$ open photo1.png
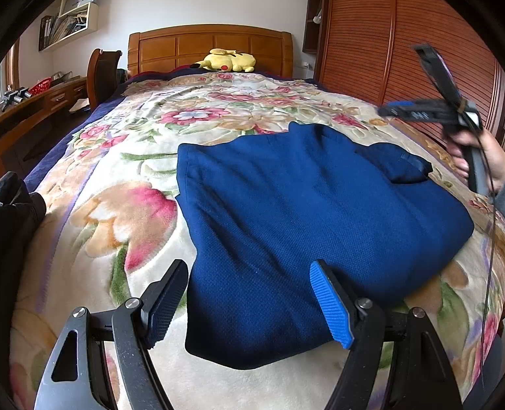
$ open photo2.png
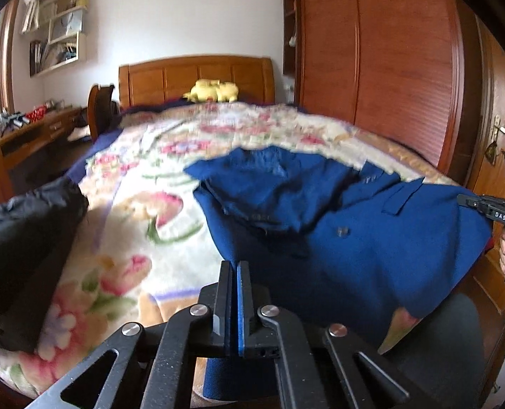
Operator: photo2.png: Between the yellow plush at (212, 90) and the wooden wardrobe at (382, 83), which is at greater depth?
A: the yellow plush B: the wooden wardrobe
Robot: A
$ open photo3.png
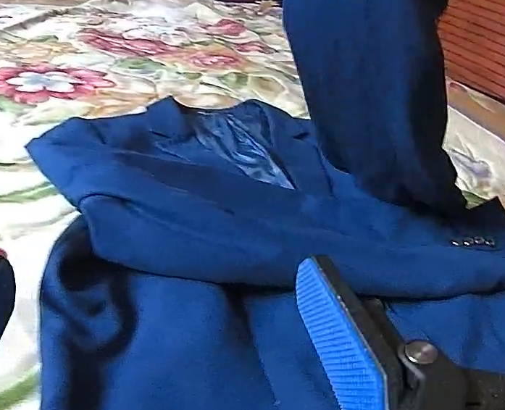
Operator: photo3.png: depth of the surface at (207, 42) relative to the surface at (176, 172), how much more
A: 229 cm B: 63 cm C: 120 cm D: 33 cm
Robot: B
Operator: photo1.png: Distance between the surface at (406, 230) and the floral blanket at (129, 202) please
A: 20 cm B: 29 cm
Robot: B
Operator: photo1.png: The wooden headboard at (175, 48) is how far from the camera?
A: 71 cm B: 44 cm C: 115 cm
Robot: C
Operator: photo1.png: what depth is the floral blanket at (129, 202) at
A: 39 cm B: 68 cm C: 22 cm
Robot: C
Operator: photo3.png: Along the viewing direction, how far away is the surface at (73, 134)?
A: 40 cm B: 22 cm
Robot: A
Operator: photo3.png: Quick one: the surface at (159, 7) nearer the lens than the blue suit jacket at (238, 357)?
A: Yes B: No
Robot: B
